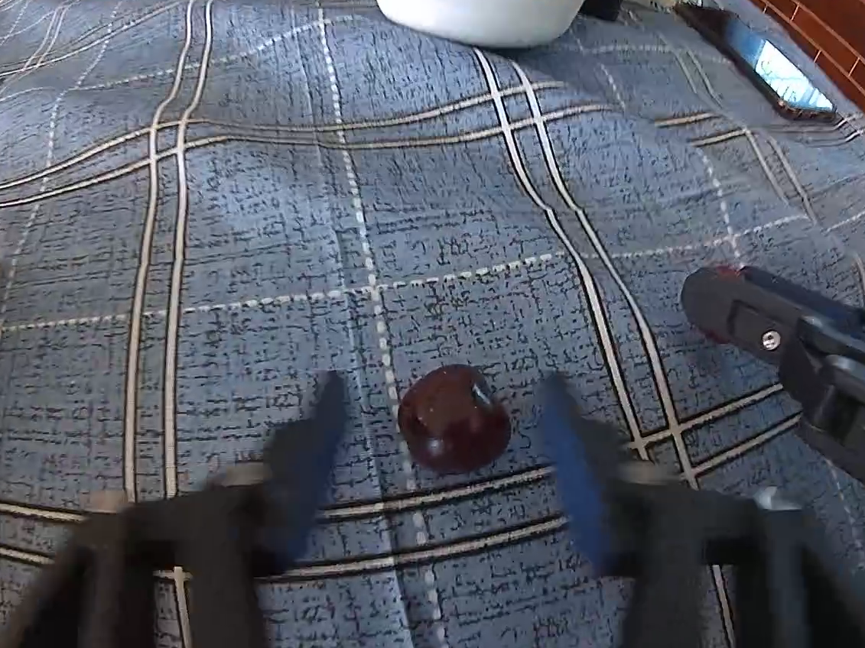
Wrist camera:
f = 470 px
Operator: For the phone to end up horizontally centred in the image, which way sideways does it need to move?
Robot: left
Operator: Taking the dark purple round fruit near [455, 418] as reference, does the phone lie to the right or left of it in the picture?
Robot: right
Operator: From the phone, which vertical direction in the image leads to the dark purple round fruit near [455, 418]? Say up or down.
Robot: down
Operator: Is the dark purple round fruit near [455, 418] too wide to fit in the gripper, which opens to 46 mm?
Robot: No.
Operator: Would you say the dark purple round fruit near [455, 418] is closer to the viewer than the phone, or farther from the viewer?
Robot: closer
